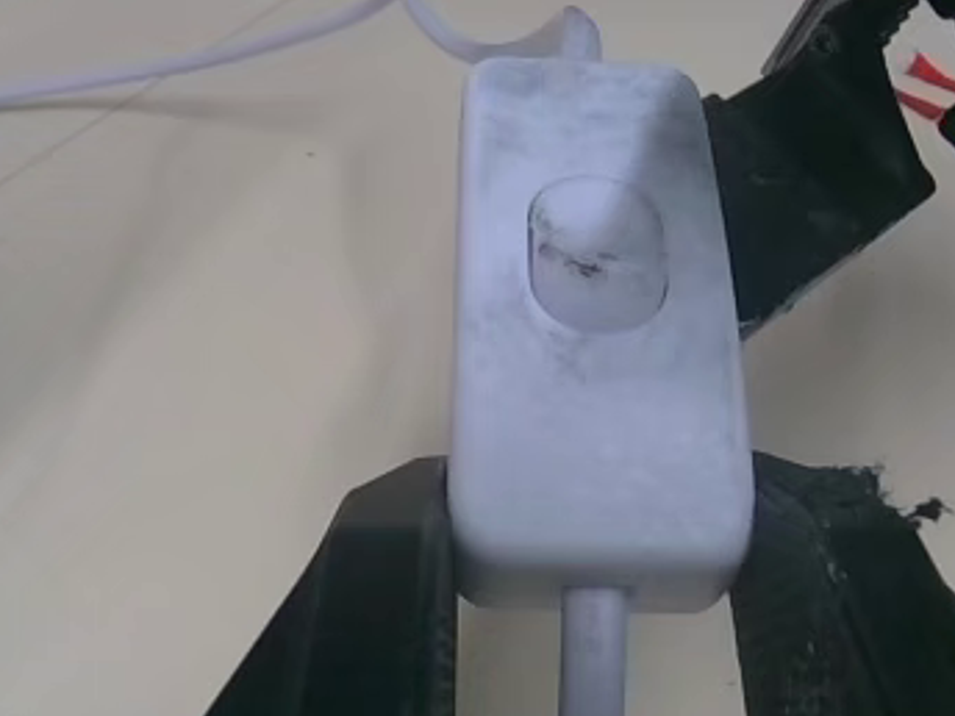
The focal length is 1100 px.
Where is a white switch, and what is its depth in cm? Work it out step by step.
Pixel: (595, 314)
Edge pixels: (456, 334), (737, 334)
Apparent span = 737 − 456 = 281 px
Actual span ≈ 2.4 cm
Distance = focal length × actual span / apparent span = 1100 × 2.4 / 281 = 9.4 cm
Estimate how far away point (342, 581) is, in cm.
7.3
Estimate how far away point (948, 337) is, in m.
0.319
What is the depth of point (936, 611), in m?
0.069
